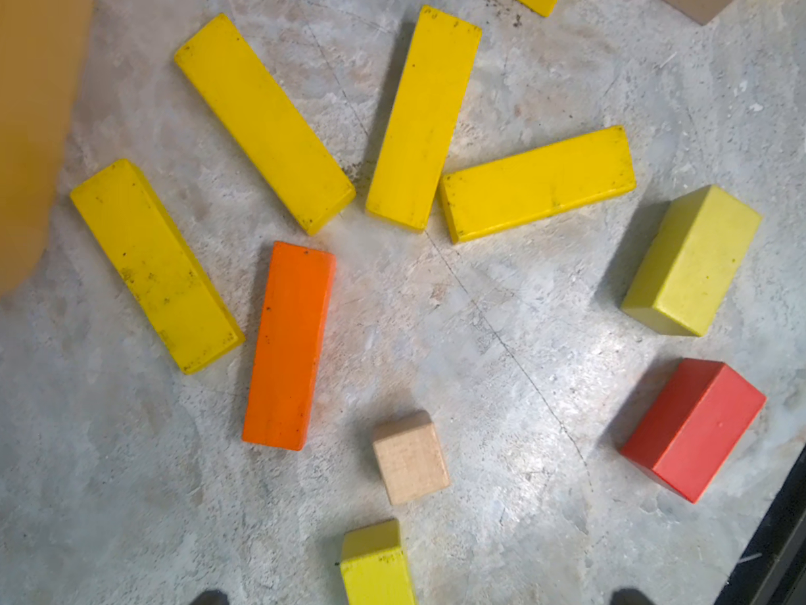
Is the yellow bar seen at (555,178) the wrong answer to 'which is more to the right in this image, the yellow bar seen at (555,178) or the orange bar seen at (302,269)?'
No.

Trimming a strip off just one side edge, which side, left or right, would you crop to cut out the orange bar seen at (302,269) but keep the yellow bar seen at (555,178)?
Left.

If this image were a map with north pointing up, which of the orange bar seen at (302,269) or the yellow bar seen at (555,178) would lie further north?
The yellow bar.

Which half of the frame is the worse place to drop a tool that must not touch the yellow block seen at (218,60), left or right?
Left.

